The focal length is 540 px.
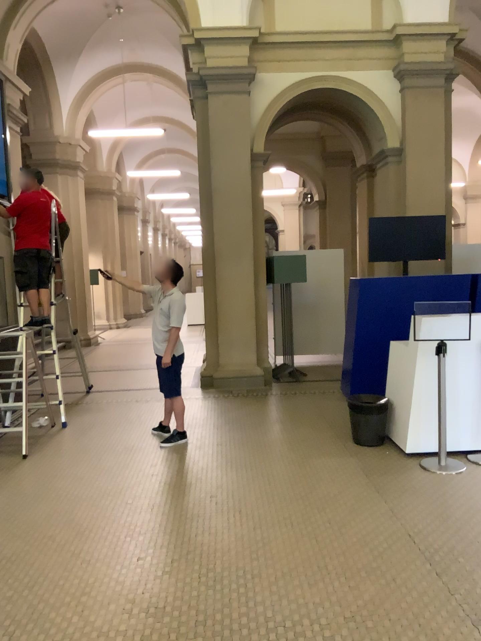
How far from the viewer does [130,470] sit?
431cm

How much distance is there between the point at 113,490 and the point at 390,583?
2104 mm

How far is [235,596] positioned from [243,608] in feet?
0.32

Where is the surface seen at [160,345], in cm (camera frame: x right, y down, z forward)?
(-75, 25, 495)

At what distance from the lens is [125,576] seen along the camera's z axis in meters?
2.81

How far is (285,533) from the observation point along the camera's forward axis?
126 inches

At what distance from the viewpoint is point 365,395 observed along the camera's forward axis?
4.84 metres

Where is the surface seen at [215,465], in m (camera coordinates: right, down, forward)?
(-0.21, 1.20, 4.36)

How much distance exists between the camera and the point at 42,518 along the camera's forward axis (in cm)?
352

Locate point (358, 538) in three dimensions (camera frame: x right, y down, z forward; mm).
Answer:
(676, 1274, 3107)

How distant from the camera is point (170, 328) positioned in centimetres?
488

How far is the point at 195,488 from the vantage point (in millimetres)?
3920

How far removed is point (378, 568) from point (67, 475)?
253 centimetres

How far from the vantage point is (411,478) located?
157 inches

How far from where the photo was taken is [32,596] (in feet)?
8.79

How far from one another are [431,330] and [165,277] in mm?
2333

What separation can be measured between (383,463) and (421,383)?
71 cm
